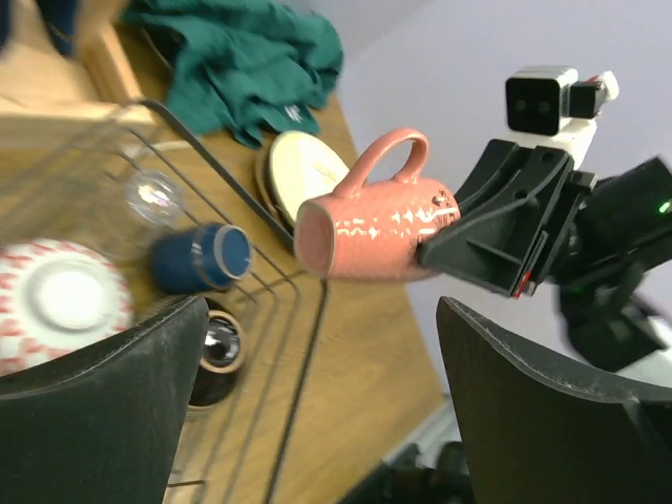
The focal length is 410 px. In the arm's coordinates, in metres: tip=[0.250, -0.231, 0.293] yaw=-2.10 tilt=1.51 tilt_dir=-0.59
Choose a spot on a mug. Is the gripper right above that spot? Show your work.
Mug: pixel (360, 231)
Where the gripper would land: (35, 423)
Gap right in the picture ≈ 0.040 m
Gap up in the picture ≈ 0.065 m
Picture right, in the arm's axes = (cos(yaw), sin(yaw)) = (cos(-2.10), sin(-2.10)) = (-0.505, -0.863)
Picture up, in the arm's axes = (-sin(yaw), cos(yaw)) = (0.863, -0.505)
Move = gap right × picture right + gap up × picture up = 0.040 × (-0.505, -0.863) + 0.065 × (0.863, -0.505) = (0.036, -0.067) m
New position = tip + move = (0.250, -0.231) + (0.036, -0.067) = (0.286, -0.298) m
Distance to move = √(0.036² + (-0.067)²) = 0.076 m
Lined up (within 0.02 m)? 0.076 ≥ 0.02, so no
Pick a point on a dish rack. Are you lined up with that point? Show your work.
Dish rack: pixel (278, 303)
Where the gripper would land: (35, 423)
Gap right in the picture ≈ 0.213 m
Gap up in the picture ≈ 0.185 m
Picture right, in the arm's axes = (cos(yaw), sin(yaw)) = (cos(-2.10), sin(-2.10)) = (-0.505, -0.863)
Picture up, in the arm's axes = (-sin(yaw), cos(yaw)) = (0.863, -0.505)
Move = gap right × picture right + gap up × picture up = 0.213 × (-0.505, -0.863) + 0.185 × (0.863, -0.505) = (0.052, -0.277) m
New position = tip + move = (0.250, -0.231) + (0.052, -0.277) = (0.302, -0.508) m
Distance to move = √(0.052² + (-0.277)²) = 0.282 m
Lined up (within 0.02 m)? 0.282 ≥ 0.02, so no
